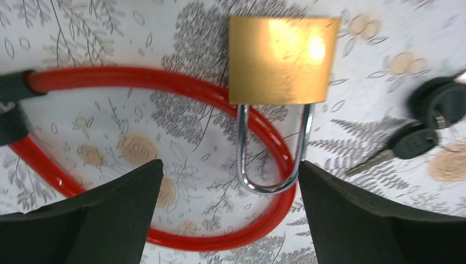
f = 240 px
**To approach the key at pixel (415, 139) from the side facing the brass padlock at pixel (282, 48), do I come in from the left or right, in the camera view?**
Left

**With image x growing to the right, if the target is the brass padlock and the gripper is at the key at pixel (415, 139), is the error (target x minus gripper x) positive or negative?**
Negative

